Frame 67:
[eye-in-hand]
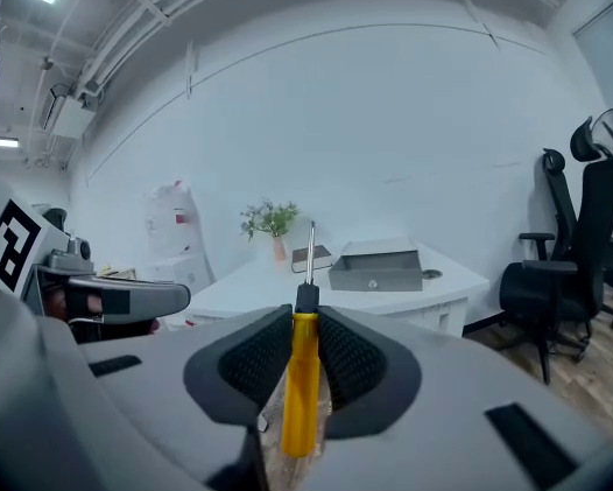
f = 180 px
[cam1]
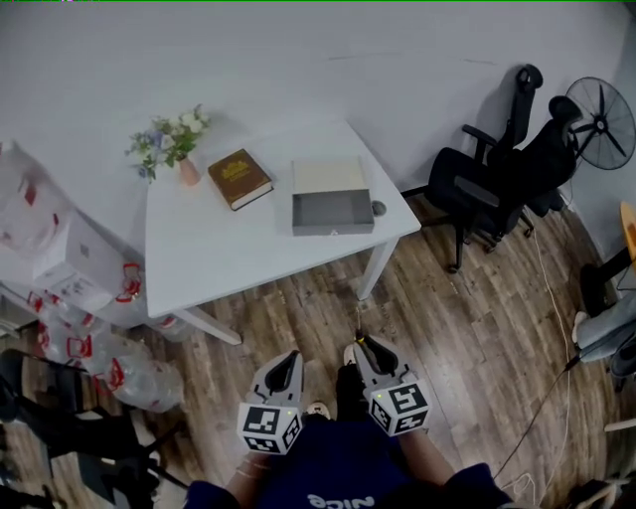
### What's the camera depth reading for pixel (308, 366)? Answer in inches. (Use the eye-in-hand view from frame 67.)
4.5 in

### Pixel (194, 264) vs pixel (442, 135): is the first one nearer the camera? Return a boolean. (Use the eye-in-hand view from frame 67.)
false

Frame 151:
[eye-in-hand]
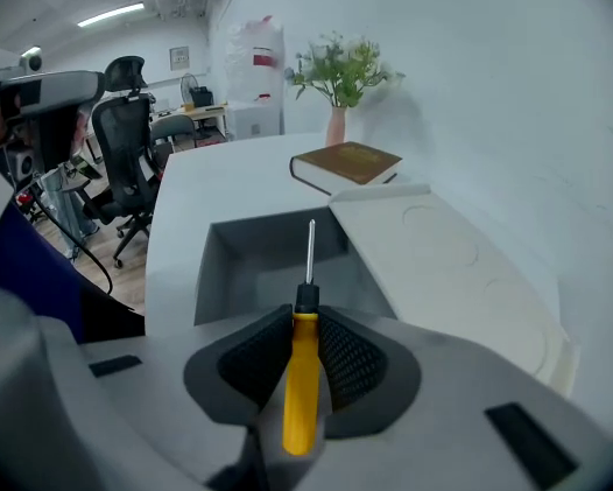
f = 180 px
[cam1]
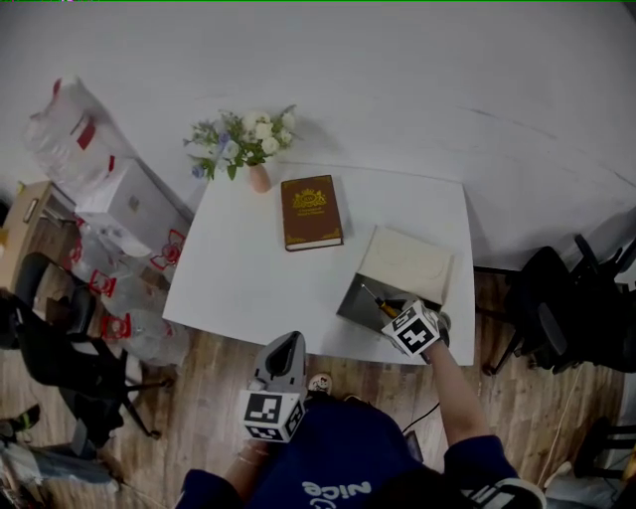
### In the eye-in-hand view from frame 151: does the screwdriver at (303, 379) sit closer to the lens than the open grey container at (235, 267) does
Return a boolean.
true

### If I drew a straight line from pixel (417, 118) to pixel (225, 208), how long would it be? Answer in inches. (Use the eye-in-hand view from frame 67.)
50.4 in

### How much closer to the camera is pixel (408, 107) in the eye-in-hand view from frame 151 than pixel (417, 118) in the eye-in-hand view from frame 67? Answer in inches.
14.7 in

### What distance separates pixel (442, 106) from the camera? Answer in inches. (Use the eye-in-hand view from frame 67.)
26.1 in

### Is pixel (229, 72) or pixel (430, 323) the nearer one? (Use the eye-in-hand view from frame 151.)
pixel (430, 323)

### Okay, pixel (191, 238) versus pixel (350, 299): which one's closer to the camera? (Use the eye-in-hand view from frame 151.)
pixel (350, 299)

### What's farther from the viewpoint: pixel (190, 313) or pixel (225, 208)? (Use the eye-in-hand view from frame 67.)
pixel (225, 208)

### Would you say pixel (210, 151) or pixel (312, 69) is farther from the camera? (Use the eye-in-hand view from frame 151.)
pixel (210, 151)

